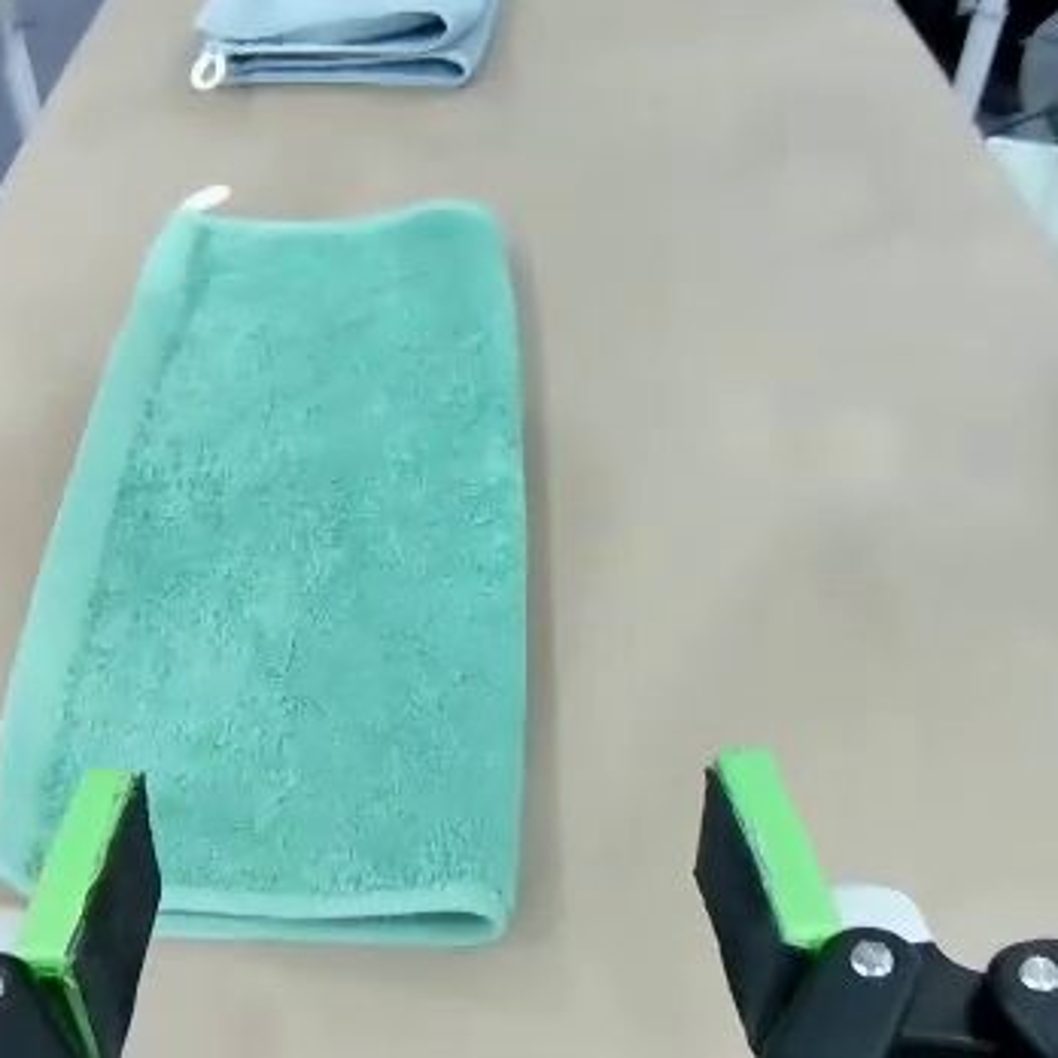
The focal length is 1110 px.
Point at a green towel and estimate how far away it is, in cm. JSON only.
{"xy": [278, 621], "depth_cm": 39.8}
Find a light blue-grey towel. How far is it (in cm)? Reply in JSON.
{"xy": [311, 7], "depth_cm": 66.9}
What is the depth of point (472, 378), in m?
0.474
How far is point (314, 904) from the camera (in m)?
0.330
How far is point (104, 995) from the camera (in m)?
0.112
